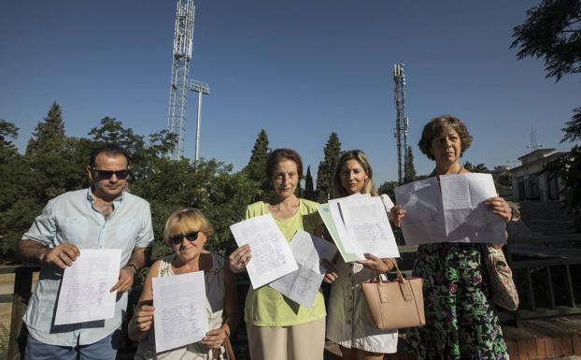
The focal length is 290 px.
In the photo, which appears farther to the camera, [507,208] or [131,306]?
[131,306]

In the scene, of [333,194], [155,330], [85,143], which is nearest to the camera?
[155,330]

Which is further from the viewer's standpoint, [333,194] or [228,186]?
[228,186]

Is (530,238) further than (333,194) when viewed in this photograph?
Yes

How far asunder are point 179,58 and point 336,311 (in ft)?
134

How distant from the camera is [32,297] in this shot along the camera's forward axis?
2090mm

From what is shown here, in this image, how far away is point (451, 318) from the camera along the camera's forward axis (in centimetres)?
198

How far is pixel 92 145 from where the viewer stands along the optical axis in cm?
1427

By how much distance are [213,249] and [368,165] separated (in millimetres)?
12432

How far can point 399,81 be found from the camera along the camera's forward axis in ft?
139

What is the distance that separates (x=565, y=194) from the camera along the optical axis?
21.8 ft

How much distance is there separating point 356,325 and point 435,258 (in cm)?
76

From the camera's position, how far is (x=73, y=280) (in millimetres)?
1889

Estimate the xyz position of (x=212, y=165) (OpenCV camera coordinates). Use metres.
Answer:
(-4.48, -0.80, 16.39)

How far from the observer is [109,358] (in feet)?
6.94

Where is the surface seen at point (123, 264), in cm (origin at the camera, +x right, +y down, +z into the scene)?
(-127, 64, 218)

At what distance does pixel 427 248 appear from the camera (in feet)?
7.10

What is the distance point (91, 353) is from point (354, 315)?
1919mm

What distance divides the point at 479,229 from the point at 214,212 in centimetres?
1412

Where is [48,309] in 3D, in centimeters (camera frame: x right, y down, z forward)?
(-170, 91, 201)

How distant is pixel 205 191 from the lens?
50.3 ft

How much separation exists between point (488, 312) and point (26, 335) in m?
3.52

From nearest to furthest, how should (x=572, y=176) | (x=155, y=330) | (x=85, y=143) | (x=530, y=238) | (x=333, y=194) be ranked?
(x=155, y=330) → (x=333, y=194) → (x=530, y=238) → (x=572, y=176) → (x=85, y=143)
